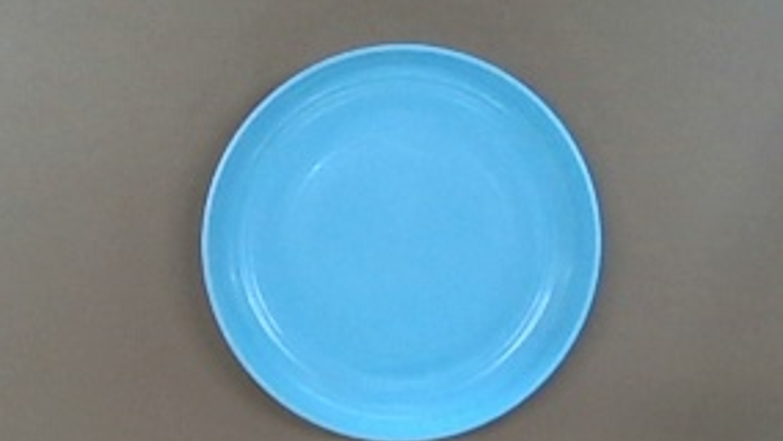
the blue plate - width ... 19.8 cm
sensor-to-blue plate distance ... 54.9 cm
